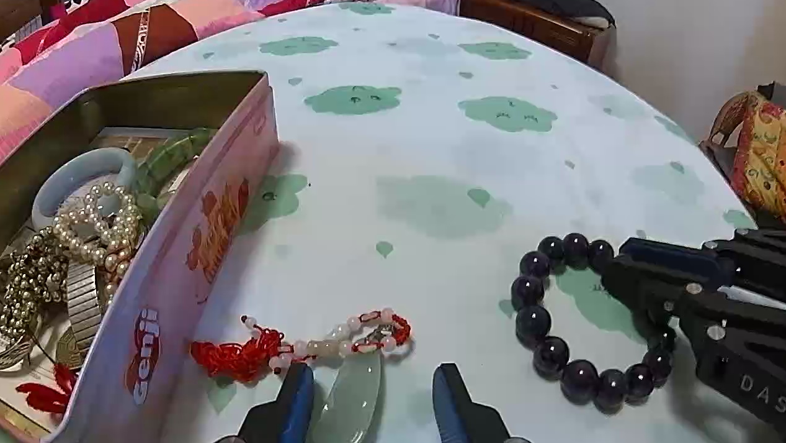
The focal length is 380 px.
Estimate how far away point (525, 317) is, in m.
0.132
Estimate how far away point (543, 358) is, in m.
0.123
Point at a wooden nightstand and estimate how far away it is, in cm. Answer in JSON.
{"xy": [582, 41], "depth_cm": 96.0}
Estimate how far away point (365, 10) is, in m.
0.352
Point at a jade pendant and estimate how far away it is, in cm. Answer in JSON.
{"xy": [340, 429], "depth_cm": 11.3}
